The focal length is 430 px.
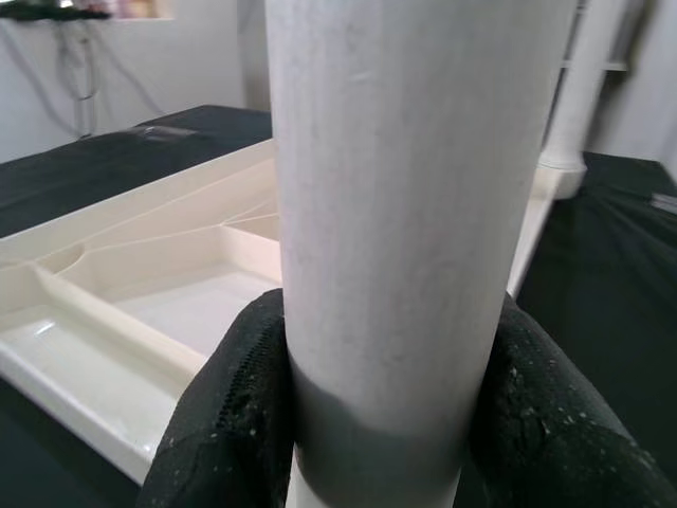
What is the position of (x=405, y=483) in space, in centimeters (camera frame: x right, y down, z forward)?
(1.1, 3.8, 6.9)

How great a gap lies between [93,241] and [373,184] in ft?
0.95

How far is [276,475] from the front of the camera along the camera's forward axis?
0.06 metres

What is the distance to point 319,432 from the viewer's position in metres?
0.07

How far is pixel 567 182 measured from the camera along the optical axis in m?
0.39

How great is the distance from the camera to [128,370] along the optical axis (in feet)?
0.67

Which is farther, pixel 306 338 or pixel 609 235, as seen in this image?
pixel 609 235

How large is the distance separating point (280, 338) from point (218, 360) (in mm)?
10

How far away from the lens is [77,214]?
293mm

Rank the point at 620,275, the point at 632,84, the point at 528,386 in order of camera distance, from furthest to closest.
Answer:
1. the point at 632,84
2. the point at 620,275
3. the point at 528,386

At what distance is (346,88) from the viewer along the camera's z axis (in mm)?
51

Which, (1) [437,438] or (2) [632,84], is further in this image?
(2) [632,84]

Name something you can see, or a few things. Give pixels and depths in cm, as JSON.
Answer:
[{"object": "leg", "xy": [406, 191], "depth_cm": 5.2}]

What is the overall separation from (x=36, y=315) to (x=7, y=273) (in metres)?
0.04

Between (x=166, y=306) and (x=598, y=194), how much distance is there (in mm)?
375

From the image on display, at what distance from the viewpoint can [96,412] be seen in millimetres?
186

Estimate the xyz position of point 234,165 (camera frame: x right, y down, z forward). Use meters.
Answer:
(-0.095, -0.076, 0.389)

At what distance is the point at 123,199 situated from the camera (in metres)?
0.31
